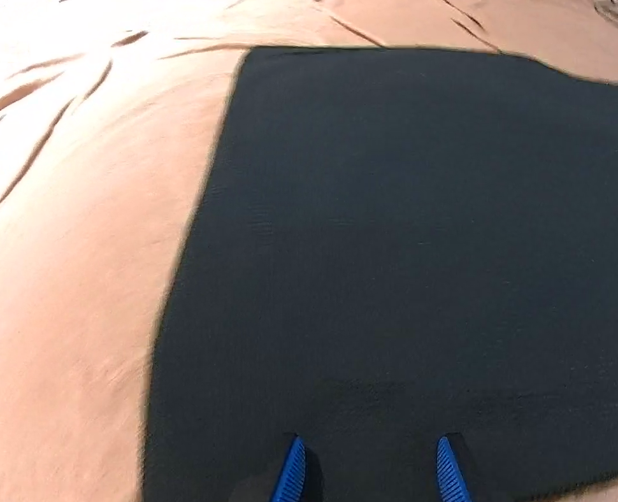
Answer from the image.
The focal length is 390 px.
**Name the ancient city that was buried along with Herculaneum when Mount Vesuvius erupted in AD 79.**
The city was Pompeii.

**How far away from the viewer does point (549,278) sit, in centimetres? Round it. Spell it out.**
Fourteen centimetres

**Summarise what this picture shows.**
A gripper's fingertips point towards a flat, dark sheet of material lying on a wrinkled, peach-coloured fabric in bright light.

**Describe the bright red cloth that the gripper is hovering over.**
The cloth under the gripper isn't bright red; it is a plain, very dark, nearly black piece of material.

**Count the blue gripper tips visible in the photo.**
Two.

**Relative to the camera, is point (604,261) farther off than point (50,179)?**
No

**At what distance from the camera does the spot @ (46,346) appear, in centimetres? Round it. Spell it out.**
Fifteen centimetres

